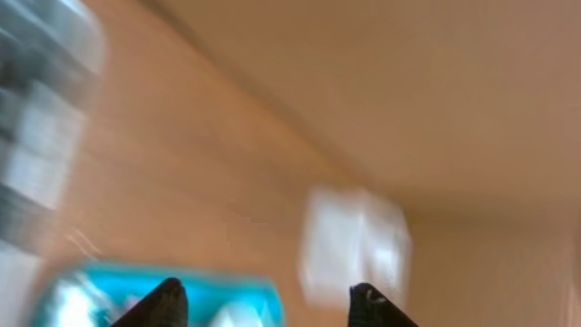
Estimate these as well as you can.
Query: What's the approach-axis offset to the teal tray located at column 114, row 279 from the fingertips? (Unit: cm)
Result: Approximately 23.2 centimeters.
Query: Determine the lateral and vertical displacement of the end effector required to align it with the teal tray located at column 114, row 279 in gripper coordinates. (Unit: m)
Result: Left 0.156 meters and down 0.215 meters.
